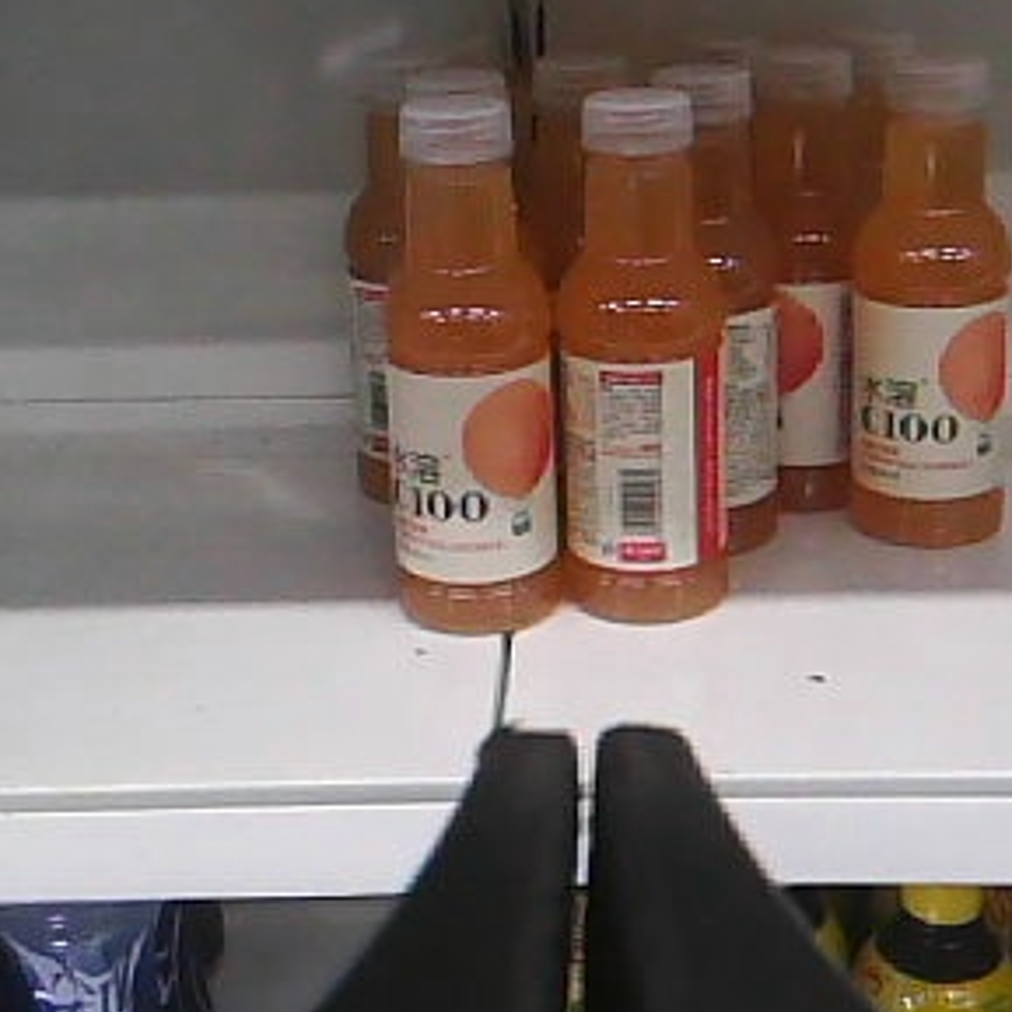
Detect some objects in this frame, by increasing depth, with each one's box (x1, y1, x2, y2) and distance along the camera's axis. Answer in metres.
orange sauce bottle: [557, 88, 728, 623], 0.625 m
orange sauce bottle: [389, 95, 560, 634], 0.640 m
orange sauce bottle: [518, 53, 627, 291], 0.661 m
orange sauce bottle: [651, 63, 777, 553], 0.671 m
orange sauce bottle: [851, 60, 1012, 546], 0.686 m
orange sauce bottle: [753, 46, 858, 511], 0.717 m

